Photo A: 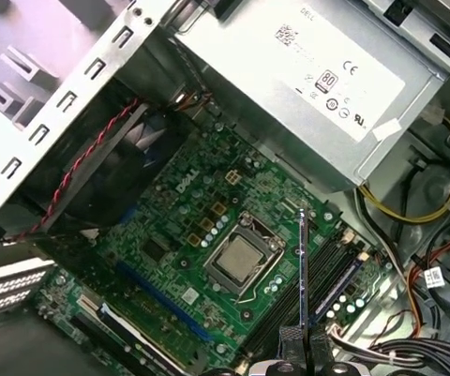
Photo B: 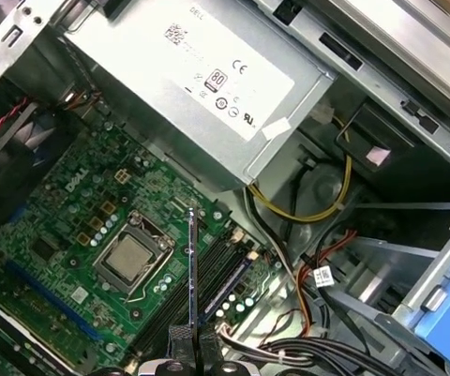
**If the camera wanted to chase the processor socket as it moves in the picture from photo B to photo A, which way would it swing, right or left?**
right

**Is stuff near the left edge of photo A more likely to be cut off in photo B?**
yes

